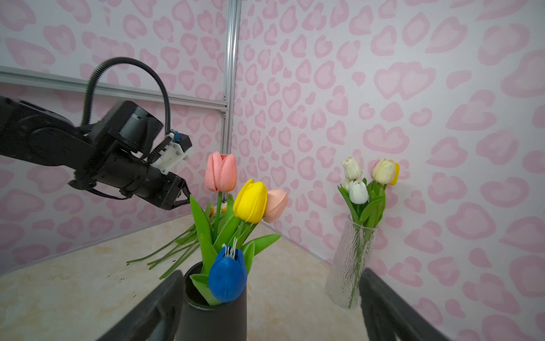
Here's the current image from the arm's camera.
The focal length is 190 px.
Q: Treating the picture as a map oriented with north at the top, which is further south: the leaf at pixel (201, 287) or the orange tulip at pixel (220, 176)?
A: the leaf
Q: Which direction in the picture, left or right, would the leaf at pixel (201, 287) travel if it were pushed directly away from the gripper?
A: left
